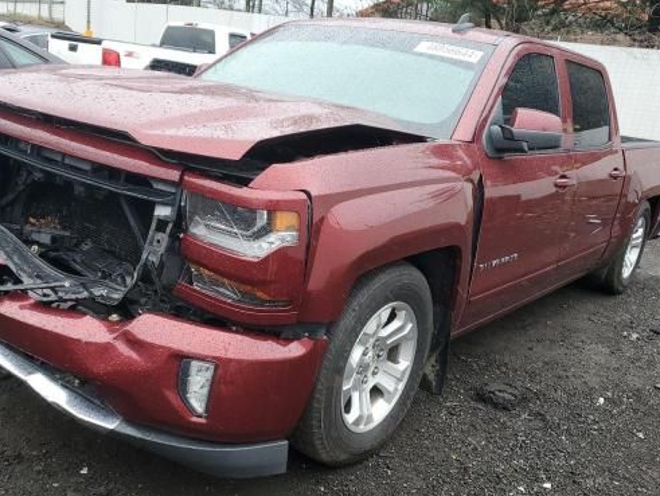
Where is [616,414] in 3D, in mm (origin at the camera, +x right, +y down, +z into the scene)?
(1521, 887, 3979)

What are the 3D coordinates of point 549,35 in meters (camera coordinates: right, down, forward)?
(6.22, -6.04, 21.15)

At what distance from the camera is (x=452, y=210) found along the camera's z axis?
3070 millimetres

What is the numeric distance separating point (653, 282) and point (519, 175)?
392cm

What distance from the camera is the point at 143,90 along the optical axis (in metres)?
2.87

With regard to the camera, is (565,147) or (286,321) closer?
(286,321)

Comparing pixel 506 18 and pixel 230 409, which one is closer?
pixel 230 409

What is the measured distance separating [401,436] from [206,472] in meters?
1.19

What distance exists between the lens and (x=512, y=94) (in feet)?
12.4

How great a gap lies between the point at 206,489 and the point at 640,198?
425 centimetres

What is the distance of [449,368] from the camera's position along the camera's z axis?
4.21 metres

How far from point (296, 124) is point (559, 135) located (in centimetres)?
158

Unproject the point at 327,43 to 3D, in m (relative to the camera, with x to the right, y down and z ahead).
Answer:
(-0.02, -1.14, 4.11)

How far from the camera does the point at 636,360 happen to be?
4.81m

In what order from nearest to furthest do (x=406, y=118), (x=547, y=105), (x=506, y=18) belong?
1. (x=406, y=118)
2. (x=547, y=105)
3. (x=506, y=18)

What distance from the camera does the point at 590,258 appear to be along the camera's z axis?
5074 millimetres

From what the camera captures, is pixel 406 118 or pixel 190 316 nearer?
pixel 190 316

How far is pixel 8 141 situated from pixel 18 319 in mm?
807

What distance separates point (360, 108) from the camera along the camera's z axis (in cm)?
356

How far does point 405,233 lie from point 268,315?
695 mm

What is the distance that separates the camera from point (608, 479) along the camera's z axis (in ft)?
10.8

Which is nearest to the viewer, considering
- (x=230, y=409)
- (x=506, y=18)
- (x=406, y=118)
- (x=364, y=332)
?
(x=230, y=409)

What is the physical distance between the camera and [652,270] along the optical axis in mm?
7385
